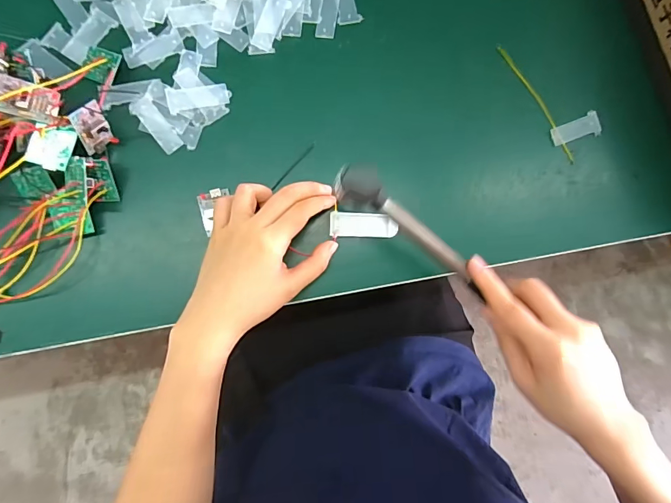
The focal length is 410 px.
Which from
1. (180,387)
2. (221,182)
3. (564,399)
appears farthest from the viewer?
(221,182)

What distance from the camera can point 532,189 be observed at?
1.174ft

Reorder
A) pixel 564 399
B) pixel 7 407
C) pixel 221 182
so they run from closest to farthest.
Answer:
1. pixel 564 399
2. pixel 221 182
3. pixel 7 407

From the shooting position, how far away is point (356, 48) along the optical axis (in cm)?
35.6

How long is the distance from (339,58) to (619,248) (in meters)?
1.141

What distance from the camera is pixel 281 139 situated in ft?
1.151

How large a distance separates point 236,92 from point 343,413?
0.996 ft

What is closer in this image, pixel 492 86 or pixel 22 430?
pixel 492 86

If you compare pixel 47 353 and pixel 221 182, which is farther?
pixel 47 353

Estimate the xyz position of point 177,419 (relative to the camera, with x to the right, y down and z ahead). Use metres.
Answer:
(-0.114, 0.121, 0.316)

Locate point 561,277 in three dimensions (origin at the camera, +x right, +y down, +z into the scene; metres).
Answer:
(0.637, 0.071, 1.113)

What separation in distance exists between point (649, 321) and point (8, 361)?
164.8 centimetres

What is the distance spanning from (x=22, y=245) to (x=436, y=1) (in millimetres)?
398

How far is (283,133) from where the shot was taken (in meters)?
0.351

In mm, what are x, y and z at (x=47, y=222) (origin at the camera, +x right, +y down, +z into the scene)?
(-216, -23, 326)

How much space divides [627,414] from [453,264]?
15.7 cm

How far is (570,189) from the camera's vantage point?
1.179 ft

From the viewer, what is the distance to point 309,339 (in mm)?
500

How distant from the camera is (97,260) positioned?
34.2 centimetres

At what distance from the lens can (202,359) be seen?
30.3cm

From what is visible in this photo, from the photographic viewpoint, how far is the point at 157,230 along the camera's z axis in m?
0.347

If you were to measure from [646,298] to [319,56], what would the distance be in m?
1.236
